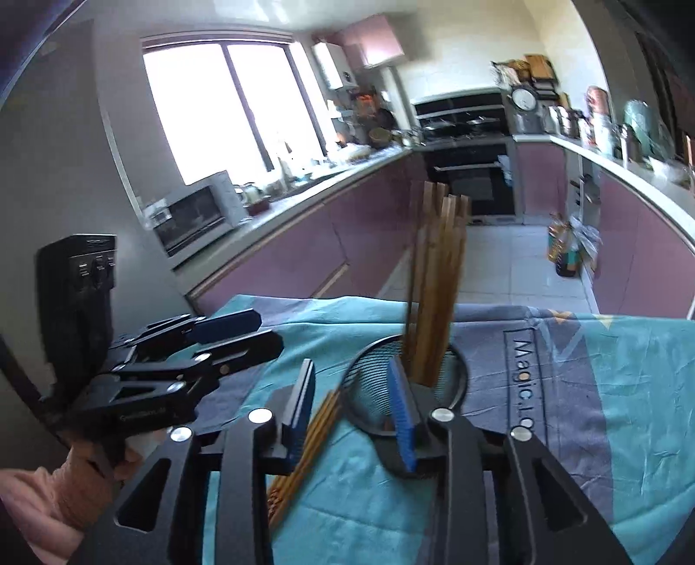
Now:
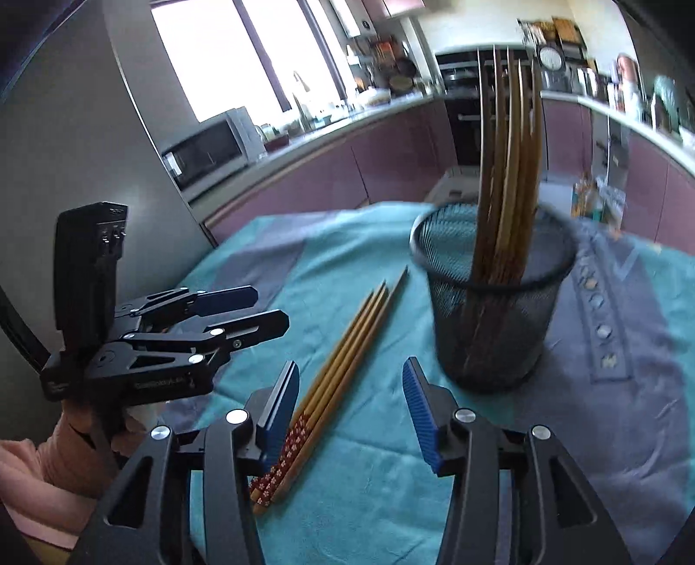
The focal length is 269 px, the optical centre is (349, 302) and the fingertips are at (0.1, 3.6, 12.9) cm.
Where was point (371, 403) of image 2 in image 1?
[324, 483]
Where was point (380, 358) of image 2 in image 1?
[333, 449]
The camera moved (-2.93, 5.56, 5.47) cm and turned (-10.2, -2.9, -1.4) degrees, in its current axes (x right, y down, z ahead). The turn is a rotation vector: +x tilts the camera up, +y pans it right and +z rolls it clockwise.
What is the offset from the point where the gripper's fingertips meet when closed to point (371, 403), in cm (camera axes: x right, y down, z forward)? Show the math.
Match in image 1: (324, 483)
Lens distortion: too large to triangulate
Depth by eye: about 17.5 cm
Right of the camera: about 1.5 cm
Down from the camera: about 6.9 cm
From the fingertips = (right, down, depth) - fingertips = (1.5, 6.9, 17.5) - (0.1, 3.6, 12.9) = (1.4, 3.3, 4.6) cm
Between the fingers? no
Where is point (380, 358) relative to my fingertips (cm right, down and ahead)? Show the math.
Match in image 1: (333, 449)
Lens distortion: too large to triangulate
Depth by eye: about 20.0 cm
Right of the camera: about 2.4 cm
Down from the camera: about 4.3 cm
From the fingertips = (right, down, depth) - fingertips = (2.4, 4.3, 20.0) - (0.1, 3.6, 12.9) = (2.3, 0.7, 7.1) cm
Between the fingers? no
